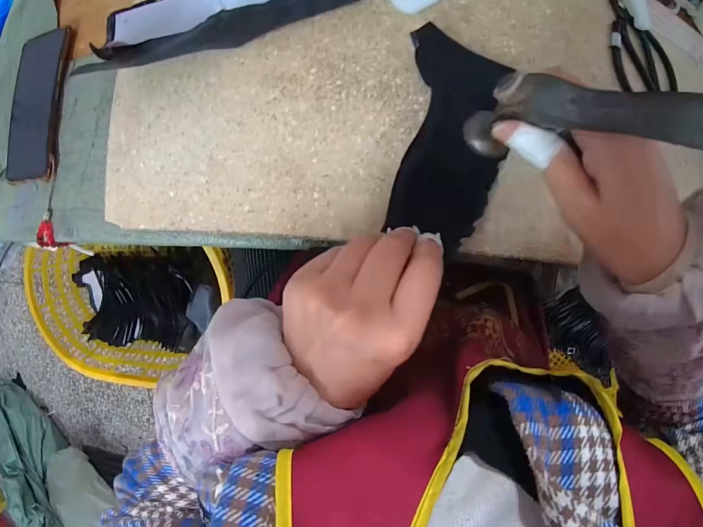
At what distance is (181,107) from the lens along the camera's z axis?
246 millimetres

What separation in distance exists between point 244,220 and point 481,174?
0.574 ft

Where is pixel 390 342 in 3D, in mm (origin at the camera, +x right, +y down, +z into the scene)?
(18, 35, 160)

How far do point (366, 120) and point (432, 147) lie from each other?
5.3 cm

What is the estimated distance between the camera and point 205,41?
0.704ft

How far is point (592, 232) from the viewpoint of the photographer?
0.135m

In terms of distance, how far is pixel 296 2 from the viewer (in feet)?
0.698

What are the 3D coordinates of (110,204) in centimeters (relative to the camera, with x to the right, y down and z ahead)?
(-20.4, -5.3, 26.0)

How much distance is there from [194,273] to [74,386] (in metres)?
0.865

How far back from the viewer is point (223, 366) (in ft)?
0.597

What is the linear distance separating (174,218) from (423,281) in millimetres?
201

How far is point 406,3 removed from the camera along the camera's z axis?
0.234 metres

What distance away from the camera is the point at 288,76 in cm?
24.7

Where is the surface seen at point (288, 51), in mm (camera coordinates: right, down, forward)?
(-47, -161, 242)

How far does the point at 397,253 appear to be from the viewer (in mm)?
187

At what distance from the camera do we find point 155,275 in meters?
0.839
